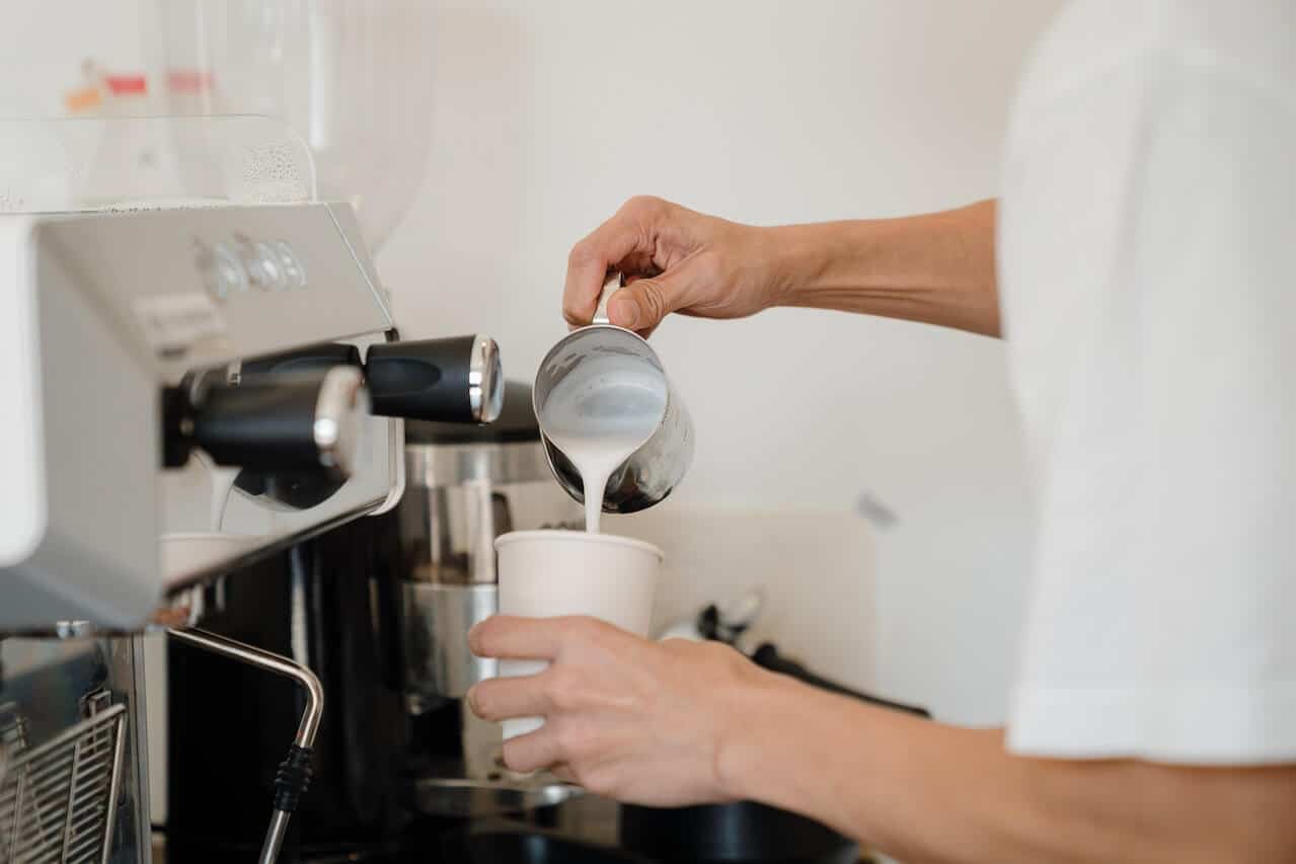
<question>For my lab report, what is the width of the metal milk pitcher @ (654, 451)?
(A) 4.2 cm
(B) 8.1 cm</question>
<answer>(B) 8.1 cm</answer>
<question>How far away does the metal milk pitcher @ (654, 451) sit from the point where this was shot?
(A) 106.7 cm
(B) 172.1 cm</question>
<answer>(A) 106.7 cm</answer>
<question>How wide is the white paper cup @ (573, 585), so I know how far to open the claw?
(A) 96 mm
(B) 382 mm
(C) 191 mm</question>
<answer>(A) 96 mm</answer>
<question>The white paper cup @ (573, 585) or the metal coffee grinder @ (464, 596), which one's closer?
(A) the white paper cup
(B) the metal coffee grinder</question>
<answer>(A) the white paper cup</answer>
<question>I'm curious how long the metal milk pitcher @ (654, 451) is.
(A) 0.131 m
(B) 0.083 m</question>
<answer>(A) 0.131 m</answer>
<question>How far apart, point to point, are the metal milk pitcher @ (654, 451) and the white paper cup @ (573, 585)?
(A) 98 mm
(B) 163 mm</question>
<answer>(B) 163 mm</answer>
